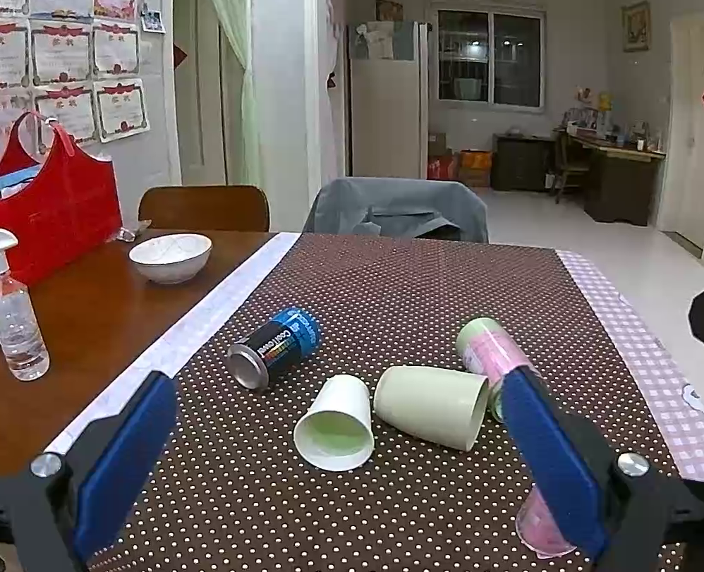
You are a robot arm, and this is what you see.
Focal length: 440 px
### point (211,111) vs point (417,155), which is further away
Point (417,155)

### Report the depth value at point (503,147).
4.63 m

### is the camera less than 2 m away from point (109,176)
(yes/no)
Yes

### Looking at this photo, what's the depth of point (539,472)?
0.09 m

### Which would the camera see as farther away: point (558,99) or point (599,176)?
Point (558,99)

